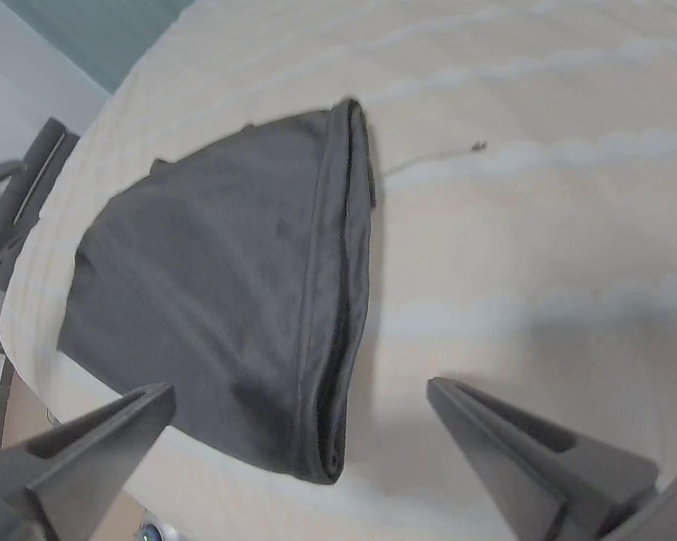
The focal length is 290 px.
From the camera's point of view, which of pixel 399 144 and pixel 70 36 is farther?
pixel 70 36

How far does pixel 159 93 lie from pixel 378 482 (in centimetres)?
59.4

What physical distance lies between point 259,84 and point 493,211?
0.252m

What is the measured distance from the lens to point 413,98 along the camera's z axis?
16.9cm

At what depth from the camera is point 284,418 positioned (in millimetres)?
118

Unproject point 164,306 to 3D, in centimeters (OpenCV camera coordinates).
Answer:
(-10.8, 2.5, 16.2)

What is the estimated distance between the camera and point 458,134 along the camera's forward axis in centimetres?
14.8

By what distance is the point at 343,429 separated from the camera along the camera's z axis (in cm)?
11.2

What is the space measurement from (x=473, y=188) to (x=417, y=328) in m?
0.072

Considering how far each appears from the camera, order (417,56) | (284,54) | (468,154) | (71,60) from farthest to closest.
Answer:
1. (71,60)
2. (284,54)
3. (417,56)
4. (468,154)

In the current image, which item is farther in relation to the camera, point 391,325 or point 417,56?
point 417,56

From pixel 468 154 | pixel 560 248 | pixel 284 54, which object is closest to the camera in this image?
pixel 560 248

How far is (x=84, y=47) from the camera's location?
114.1 cm

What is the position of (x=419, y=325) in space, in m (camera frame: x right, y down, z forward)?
(0.034, 0.024, 0.122)

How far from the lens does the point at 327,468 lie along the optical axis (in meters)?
0.102

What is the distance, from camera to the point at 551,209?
0.116 m

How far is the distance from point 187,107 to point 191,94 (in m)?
0.036

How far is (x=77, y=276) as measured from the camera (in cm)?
22.8

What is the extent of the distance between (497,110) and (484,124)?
0.014m

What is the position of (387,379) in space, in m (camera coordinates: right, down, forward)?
(0.021, 0.045, 0.119)

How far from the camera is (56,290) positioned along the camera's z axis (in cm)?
28.2

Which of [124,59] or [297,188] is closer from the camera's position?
[297,188]

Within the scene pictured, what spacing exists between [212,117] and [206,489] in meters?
0.319
